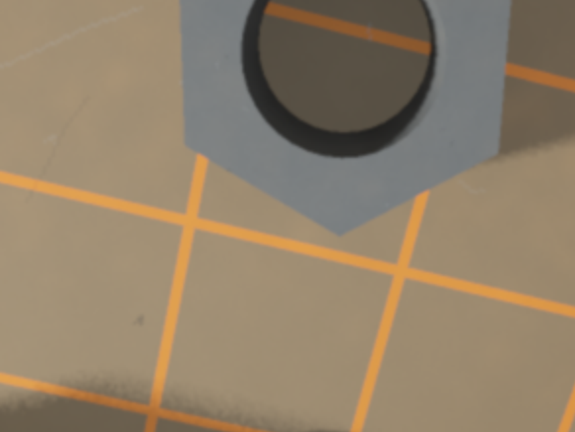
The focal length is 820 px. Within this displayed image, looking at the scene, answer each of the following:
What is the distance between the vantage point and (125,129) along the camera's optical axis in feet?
0.403

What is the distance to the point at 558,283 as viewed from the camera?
4.88 inches

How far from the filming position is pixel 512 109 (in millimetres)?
118

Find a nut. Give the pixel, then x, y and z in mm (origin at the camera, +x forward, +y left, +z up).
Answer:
(243,93), at (100, 5, 15)

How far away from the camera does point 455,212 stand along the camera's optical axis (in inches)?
4.81

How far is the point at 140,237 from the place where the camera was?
12.7 centimetres
